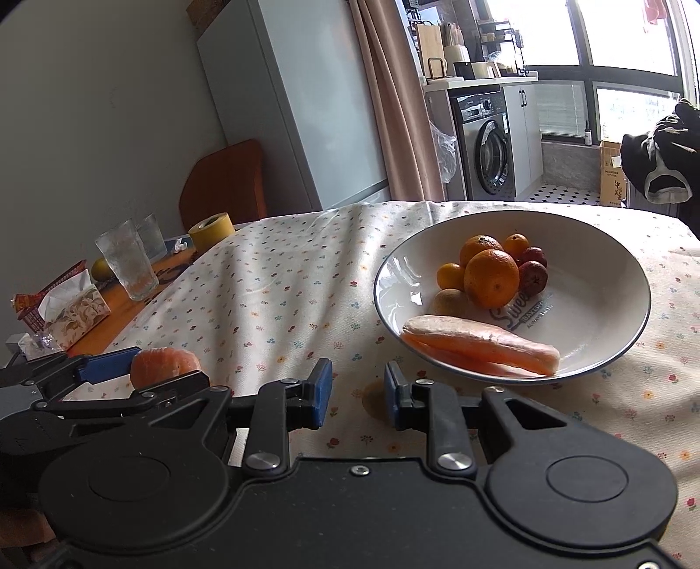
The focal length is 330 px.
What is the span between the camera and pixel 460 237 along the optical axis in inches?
11.35

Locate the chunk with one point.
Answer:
(164, 370)

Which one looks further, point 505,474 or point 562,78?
point 562,78

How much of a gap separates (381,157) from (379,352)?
3.475 feet

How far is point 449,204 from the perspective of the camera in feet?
1.44

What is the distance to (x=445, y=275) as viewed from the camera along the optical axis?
0.25 m

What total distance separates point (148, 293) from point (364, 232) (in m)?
0.37

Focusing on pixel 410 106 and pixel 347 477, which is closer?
pixel 347 477

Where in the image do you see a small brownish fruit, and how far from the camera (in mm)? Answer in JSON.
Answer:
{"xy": [372, 401], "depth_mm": 199}

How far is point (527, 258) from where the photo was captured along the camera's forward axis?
9.52 inches

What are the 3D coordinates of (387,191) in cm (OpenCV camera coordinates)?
(10.9, -37.0, 121.0)

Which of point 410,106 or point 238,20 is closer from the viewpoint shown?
point 238,20

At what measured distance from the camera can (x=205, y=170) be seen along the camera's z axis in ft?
3.71

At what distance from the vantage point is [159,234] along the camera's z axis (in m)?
0.60

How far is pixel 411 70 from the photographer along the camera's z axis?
102.4 centimetres

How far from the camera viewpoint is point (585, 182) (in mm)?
2003

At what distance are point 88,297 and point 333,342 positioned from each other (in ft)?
1.53

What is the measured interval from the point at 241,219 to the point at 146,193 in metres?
0.46

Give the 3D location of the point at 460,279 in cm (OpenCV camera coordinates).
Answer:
(7.8, -0.7, 24.4)

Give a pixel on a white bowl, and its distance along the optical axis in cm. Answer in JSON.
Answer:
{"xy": [613, 272], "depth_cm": 19.1}
